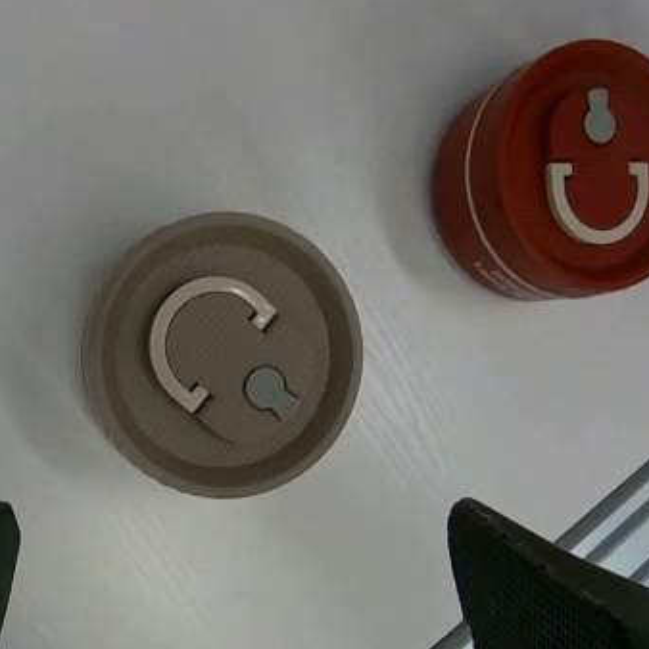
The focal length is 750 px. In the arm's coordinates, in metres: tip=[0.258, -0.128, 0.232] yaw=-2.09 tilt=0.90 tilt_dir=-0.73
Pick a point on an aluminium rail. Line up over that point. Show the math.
Aluminium rail: pixel (632, 540)
Spot straight below the gripper: (118, 466)
Gap right in the image ≈ 0.301 m
Gap up in the image ≈ -0.050 m
Image right, in the arm's axes = (cos(yaw), sin(yaw)) = (cos(-2.09), sin(-2.09)) = (-0.496, -0.868)
Image up, in the arm's axes = (-sin(yaw), cos(yaw)) = (0.868, -0.496)
Move = gap right · image right + gap up · image up = 0.301 · (-0.496, -0.868) + (-0.050) · (0.868, -0.496) = (-0.193, -0.236) m
Target = tip + move = (0.258, -0.128) + (-0.193, -0.236) = (0.065, -0.364) m
Length of the move = √((-0.193)² + (-0.236)²) = 0.305 m
Lined up to begin with (within 0.02 m)? 0.305 ≥ 0.02, so no
